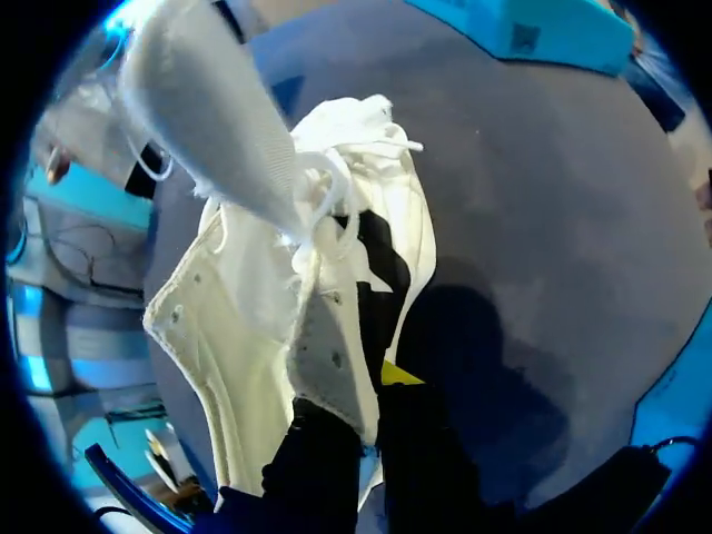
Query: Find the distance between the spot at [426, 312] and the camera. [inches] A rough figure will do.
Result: 6 in
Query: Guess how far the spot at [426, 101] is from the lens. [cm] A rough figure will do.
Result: 18 cm
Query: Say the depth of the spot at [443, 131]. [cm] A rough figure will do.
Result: 17 cm
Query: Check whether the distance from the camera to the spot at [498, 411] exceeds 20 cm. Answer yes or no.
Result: no
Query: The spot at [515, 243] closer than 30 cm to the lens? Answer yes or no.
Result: yes
